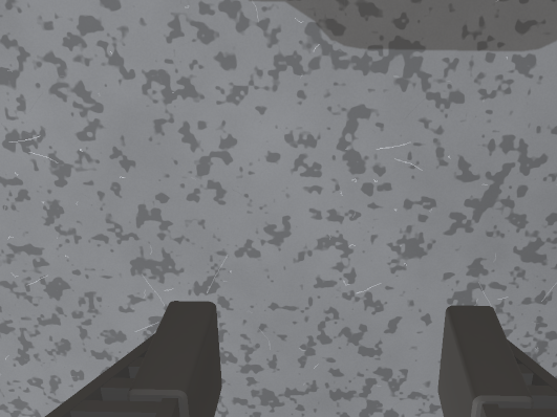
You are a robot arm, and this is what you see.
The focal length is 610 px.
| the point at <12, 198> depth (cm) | 29 |
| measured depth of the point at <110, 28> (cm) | 25 |
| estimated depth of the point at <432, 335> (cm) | 30 |
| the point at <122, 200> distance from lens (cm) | 29 |
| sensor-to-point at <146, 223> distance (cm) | 29 |
